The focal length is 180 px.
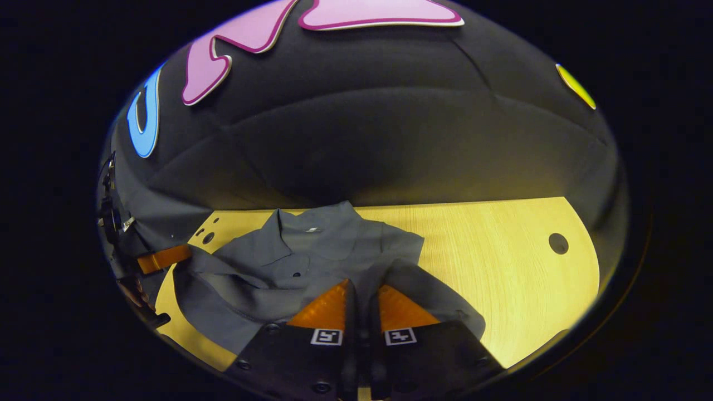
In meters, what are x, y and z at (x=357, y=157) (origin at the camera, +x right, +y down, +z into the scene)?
(0.000, -0.074, 0.238)

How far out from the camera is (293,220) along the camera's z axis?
0.362 metres

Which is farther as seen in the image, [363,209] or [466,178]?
[363,209]

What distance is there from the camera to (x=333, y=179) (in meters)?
0.284

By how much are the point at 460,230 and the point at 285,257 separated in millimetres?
310

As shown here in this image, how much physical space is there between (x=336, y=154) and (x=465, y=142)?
0.175m

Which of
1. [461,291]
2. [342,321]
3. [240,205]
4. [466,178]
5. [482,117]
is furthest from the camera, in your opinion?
[240,205]

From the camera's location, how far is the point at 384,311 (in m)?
0.091

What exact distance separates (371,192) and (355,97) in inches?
7.41

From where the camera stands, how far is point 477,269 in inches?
7.82

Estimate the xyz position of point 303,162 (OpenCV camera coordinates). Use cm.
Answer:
(-8.1, -7.2, 25.4)

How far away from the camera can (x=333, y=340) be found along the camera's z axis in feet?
0.188

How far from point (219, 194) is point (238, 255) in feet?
0.676

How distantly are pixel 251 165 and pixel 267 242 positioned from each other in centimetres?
17.3

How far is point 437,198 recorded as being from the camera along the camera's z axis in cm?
30.6

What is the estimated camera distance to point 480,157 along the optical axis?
7.94 inches

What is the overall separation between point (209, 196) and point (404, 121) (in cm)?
53.8

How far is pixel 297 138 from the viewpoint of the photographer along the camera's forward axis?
0.210 meters

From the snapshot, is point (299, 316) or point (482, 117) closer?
point (299, 316)

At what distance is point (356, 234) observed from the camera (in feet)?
0.985

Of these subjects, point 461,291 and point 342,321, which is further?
point 461,291

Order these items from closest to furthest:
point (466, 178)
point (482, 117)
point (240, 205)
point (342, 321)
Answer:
point (342, 321), point (482, 117), point (466, 178), point (240, 205)

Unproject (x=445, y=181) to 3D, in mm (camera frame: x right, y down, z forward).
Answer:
(141, -43, 259)
